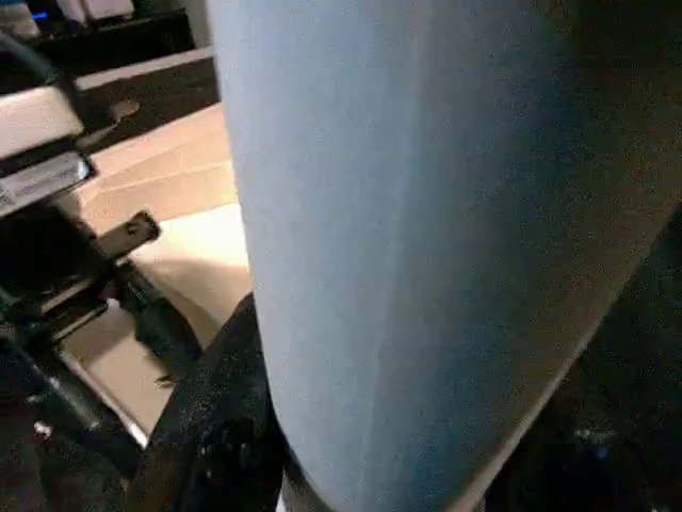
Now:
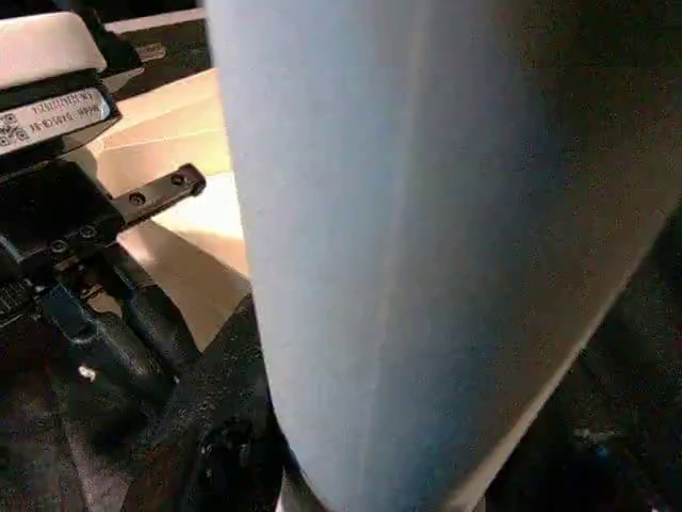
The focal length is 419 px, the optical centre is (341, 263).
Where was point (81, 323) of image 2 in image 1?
[35, 380]
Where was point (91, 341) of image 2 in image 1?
[44, 398]
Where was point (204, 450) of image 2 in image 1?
on the gripper
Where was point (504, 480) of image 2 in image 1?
on the gripper
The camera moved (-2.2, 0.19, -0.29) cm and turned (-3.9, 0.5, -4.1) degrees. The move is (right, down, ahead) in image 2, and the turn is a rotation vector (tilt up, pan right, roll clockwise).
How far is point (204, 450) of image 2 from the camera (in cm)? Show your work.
Match in image 1: it moves with the camera, so can't triangulate
Depth by eye ≈ 6.3 cm
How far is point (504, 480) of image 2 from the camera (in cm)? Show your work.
Match in image 1: it moves with the camera, so can't triangulate
Depth by eye ≈ 7.4 cm
